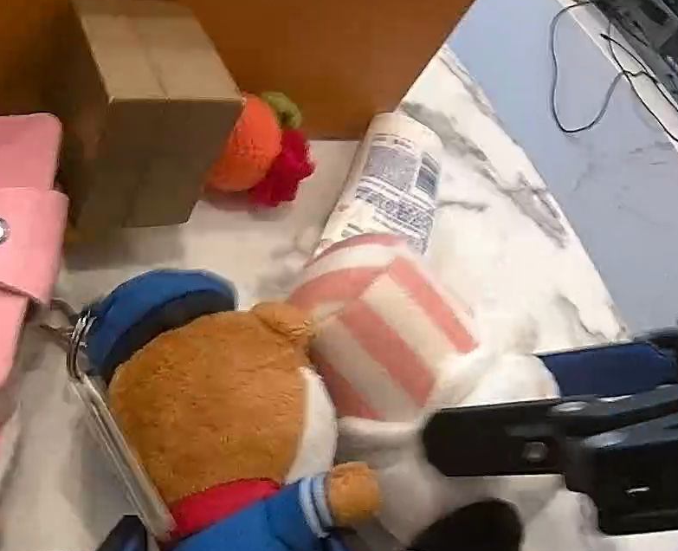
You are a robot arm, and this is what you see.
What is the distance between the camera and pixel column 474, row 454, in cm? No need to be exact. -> About 16 cm
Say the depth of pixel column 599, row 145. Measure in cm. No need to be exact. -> About 119 cm
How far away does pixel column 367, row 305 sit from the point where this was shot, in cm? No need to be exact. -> About 18 cm
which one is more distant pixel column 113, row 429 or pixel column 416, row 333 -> Pixel column 416, row 333
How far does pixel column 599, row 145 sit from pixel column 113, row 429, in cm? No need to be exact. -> About 123 cm
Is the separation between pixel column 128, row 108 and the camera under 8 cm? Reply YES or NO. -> NO
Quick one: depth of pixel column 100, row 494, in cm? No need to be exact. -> About 17 cm
